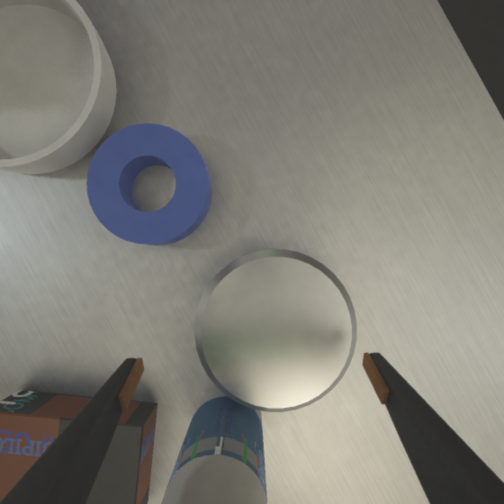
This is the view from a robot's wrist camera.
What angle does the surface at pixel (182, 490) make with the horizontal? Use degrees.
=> 71°
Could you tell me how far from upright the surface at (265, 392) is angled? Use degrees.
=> 90°
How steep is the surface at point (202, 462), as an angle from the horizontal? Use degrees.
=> 90°
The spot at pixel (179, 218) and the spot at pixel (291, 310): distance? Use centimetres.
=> 8.0 cm
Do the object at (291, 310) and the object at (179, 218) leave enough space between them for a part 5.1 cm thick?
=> No
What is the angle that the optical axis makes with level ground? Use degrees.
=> 89°
